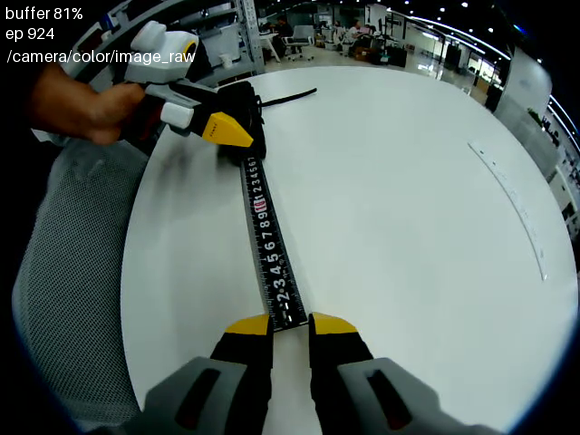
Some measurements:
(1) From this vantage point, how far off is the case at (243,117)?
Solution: 17.6cm
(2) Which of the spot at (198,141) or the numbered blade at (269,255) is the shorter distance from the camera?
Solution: the numbered blade at (269,255)
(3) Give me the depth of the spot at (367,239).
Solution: 15.6cm
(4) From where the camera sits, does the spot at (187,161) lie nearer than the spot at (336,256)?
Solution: no
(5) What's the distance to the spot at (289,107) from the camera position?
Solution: 28.6cm
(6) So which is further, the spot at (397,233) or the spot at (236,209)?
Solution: the spot at (236,209)
